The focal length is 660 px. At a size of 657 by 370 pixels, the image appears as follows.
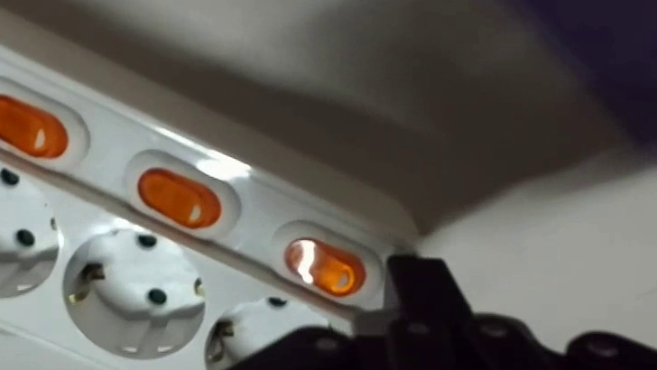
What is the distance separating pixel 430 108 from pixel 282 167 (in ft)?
0.164

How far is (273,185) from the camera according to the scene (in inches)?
6.68

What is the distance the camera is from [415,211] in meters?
0.208

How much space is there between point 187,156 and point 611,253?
0.445 feet

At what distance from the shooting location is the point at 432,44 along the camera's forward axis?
19.1cm

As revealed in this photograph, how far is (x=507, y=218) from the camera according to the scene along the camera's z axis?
0.208 m

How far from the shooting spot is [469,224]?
0.209m

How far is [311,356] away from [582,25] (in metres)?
0.127

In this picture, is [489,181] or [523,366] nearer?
[523,366]

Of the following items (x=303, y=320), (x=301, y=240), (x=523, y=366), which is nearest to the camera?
(x=523, y=366)

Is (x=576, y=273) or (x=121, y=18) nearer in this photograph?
(x=121, y=18)

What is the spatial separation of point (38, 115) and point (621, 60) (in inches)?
6.19

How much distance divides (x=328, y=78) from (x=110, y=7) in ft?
0.214

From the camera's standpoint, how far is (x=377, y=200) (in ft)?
0.626

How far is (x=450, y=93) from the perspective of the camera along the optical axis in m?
0.196

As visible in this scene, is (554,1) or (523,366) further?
(554,1)

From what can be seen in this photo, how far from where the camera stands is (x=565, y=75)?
0.193m

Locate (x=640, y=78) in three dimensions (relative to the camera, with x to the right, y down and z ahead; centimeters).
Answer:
(8.8, -3.0, 19.3)

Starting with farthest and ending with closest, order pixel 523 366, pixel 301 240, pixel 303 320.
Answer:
1. pixel 303 320
2. pixel 301 240
3. pixel 523 366

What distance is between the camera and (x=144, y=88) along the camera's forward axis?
0.592 ft

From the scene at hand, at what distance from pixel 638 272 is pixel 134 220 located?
15.6 cm

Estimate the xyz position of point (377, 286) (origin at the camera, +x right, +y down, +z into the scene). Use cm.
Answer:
(1.3, 2.7, 17.8)

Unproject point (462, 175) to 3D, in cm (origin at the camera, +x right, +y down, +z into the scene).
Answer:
(4.1, -0.3, 20.4)
